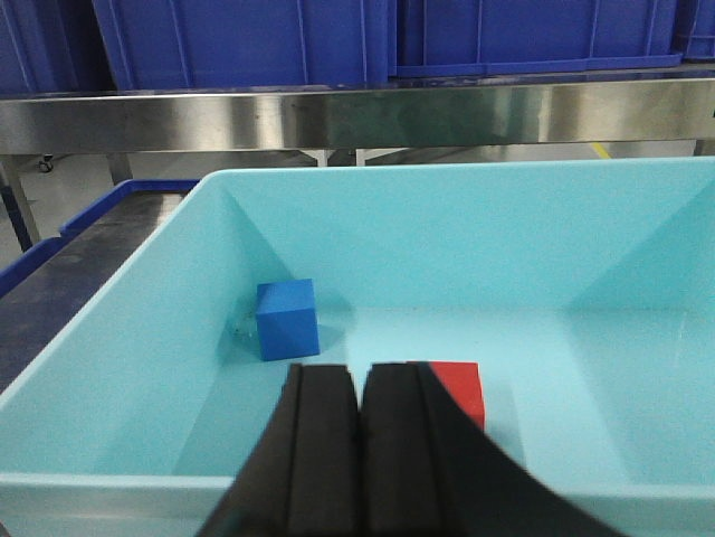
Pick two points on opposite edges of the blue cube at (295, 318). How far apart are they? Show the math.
Physical size: about 3.5 cm
Edges: (256, 323), (317, 316)
Size in the image = sqrt((317 - 256)^2 + (323 - 316)^2) = 61 px
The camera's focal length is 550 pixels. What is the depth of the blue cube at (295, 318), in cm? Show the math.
Distance from the camera = focal length * physical size / size in the image = 550 * 3.5 / 61 = 31.6 cm
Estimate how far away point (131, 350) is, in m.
0.234
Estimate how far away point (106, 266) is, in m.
0.450
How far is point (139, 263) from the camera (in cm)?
24.6
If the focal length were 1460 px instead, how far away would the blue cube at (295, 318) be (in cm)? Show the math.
Distance from the camera = focal length * physical size / size in the image = 1460 * 3.5 / 61 = 83.8 cm
